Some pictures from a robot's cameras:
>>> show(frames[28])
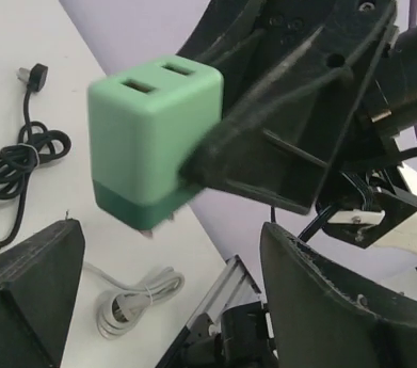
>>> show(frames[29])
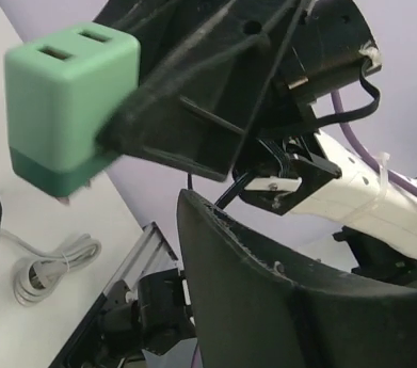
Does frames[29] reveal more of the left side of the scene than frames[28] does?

No

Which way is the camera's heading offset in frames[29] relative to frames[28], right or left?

Right

